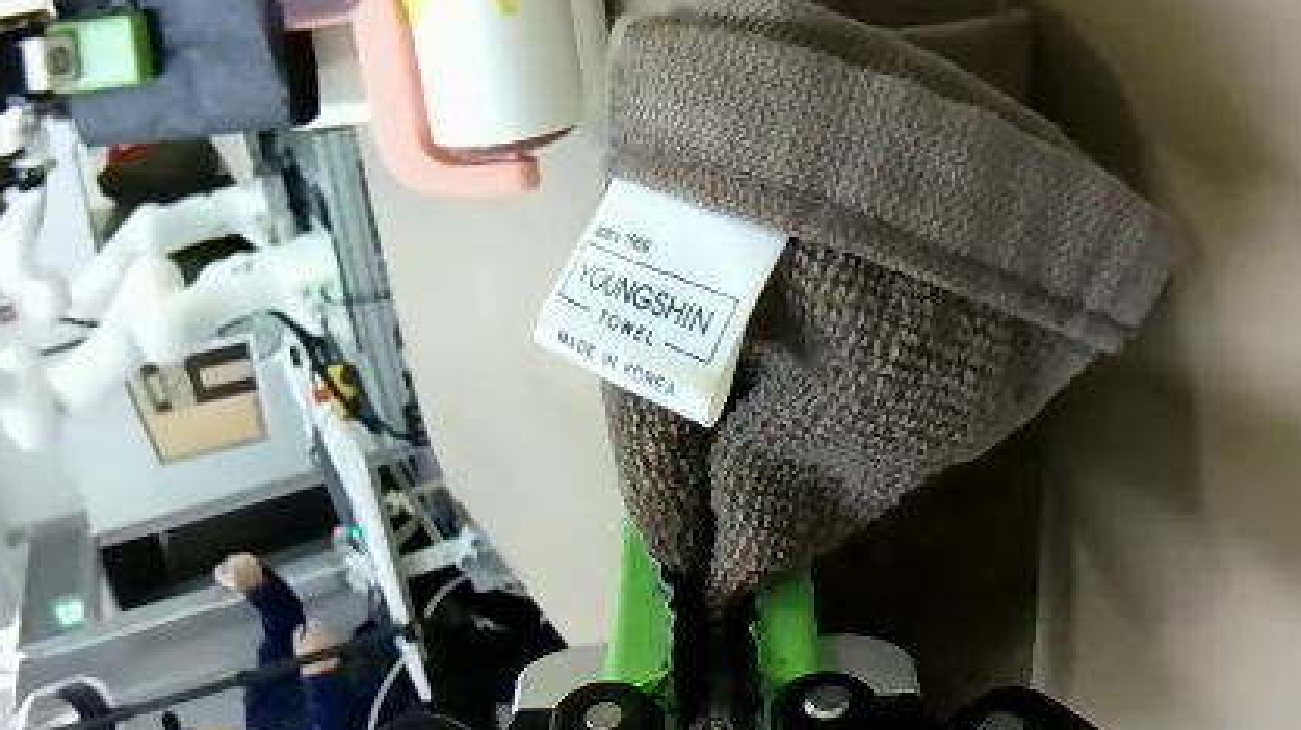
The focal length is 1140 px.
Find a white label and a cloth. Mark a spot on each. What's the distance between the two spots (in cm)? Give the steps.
White label: at (653, 297), depth ≈ 12.1 cm
Cloth: at (818, 101), depth ≈ 11.5 cm
Gap across the image ≈ 2.6 cm
Depth gap = 12.1 − 11.5 = 0.6 cm
Straight-line distance = √(gap across the image² + depth gap²) = √(2.6² + 0.6²) = 2.7 cm
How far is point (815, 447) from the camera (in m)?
0.118
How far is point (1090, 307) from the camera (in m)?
0.118
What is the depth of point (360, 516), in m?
2.328
